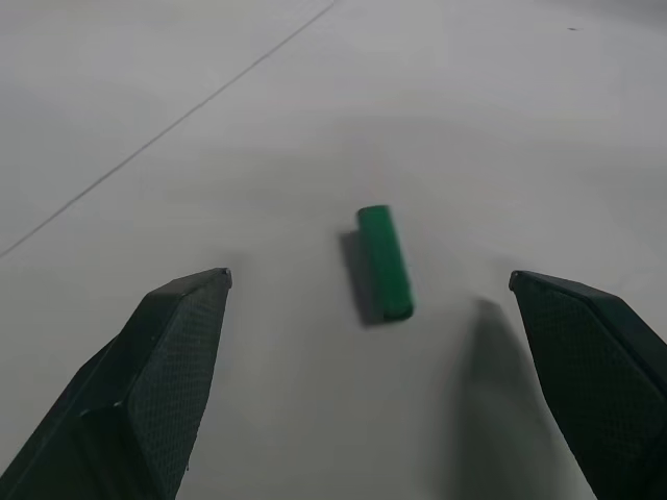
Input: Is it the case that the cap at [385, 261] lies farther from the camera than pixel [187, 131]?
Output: No
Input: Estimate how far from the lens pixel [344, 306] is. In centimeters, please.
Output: 11.5
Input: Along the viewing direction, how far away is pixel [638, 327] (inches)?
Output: 2.6
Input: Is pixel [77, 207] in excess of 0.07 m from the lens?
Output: Yes
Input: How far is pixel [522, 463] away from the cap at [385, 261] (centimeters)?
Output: 5.5
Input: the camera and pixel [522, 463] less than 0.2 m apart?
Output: Yes
